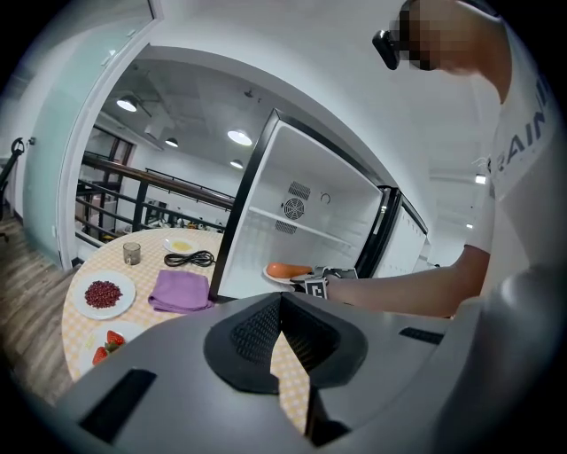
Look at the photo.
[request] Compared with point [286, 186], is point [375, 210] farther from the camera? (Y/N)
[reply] N
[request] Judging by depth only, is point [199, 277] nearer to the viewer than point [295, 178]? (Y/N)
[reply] Y
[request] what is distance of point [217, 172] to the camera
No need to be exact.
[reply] 433 cm
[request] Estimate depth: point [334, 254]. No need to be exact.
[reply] 47 cm
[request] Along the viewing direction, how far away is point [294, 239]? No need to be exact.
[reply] 53 cm
